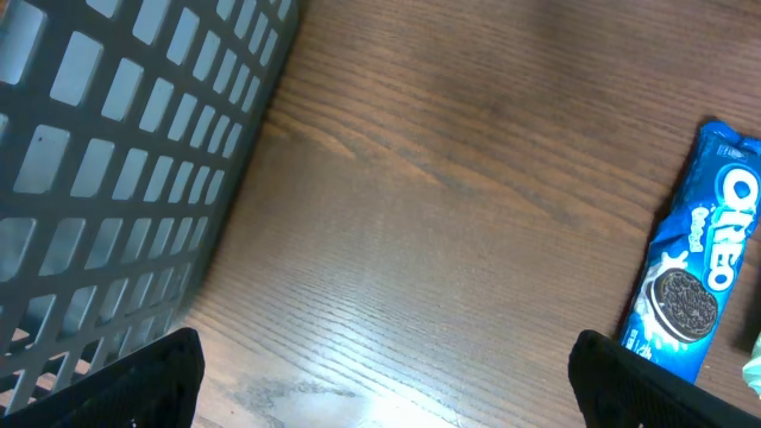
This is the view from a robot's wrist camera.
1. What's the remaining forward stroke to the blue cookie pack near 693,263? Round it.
About 15 cm
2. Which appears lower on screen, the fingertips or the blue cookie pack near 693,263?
The fingertips
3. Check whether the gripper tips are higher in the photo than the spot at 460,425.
Yes
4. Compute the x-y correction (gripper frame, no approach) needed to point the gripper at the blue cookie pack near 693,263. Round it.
Right by 21 cm and down by 7 cm
